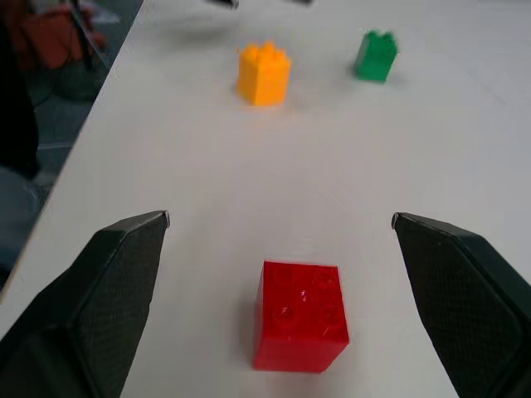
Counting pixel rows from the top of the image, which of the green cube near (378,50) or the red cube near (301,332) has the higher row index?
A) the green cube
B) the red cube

B

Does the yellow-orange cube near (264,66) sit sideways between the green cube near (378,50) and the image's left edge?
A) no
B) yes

B

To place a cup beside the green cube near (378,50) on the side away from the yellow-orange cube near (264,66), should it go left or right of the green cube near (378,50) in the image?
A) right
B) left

A

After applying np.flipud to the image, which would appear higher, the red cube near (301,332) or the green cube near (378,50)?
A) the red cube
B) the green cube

A

